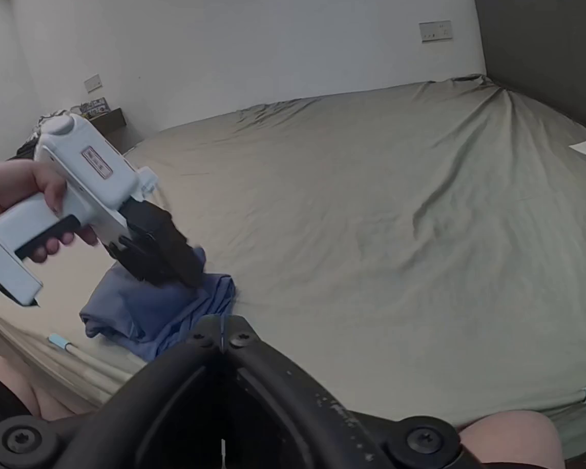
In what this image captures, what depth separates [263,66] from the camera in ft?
4.514

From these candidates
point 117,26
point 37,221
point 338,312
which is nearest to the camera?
point 37,221

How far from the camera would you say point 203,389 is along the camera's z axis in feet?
0.250

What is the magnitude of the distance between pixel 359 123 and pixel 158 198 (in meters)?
0.676

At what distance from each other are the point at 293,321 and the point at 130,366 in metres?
0.211

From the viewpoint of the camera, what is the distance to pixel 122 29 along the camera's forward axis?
50.57 inches

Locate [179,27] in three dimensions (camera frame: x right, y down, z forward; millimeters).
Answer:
(-599, -1174, 1271)

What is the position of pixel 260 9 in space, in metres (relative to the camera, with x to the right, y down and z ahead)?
(-0.109, -1.140, 1.182)

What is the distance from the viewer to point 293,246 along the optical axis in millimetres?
462

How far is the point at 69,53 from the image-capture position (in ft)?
4.563

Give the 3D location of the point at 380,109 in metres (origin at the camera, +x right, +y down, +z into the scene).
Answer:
(0.348, -0.449, 1.007)

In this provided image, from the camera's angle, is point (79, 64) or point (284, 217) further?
point (79, 64)

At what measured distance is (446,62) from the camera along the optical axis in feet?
3.947

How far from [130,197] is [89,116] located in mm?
1925

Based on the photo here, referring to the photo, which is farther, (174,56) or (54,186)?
(174,56)

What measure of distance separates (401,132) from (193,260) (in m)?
0.701

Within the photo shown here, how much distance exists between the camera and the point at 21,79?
1.435 m

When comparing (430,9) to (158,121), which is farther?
(158,121)

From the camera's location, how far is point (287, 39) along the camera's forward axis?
4.166 feet

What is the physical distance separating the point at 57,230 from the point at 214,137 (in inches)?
40.98

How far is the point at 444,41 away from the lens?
3.745 ft

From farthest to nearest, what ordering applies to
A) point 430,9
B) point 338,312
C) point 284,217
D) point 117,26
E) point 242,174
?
point 117,26 > point 430,9 > point 242,174 > point 284,217 > point 338,312

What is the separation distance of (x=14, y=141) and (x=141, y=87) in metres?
1.282
